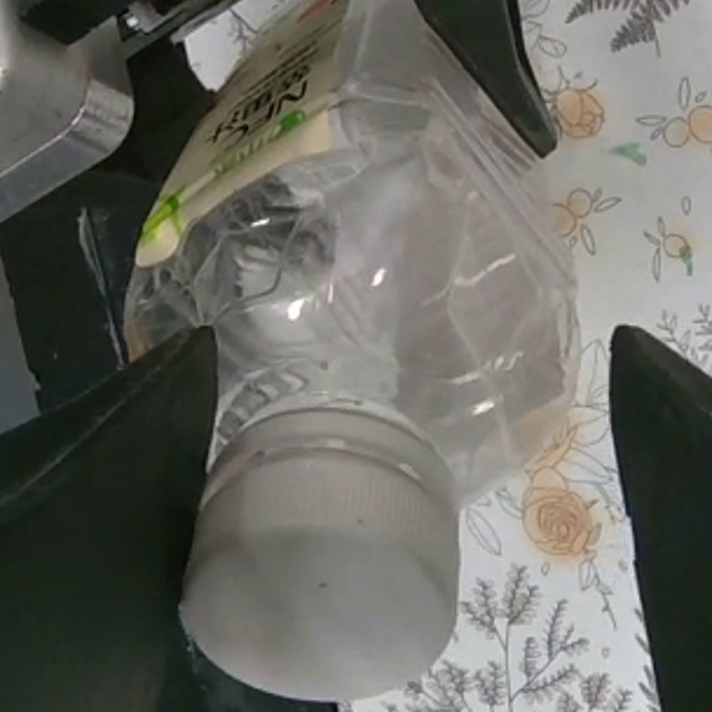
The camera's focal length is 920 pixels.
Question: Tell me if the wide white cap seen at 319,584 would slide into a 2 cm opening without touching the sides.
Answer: No.

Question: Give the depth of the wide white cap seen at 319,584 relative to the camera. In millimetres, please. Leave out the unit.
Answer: 125

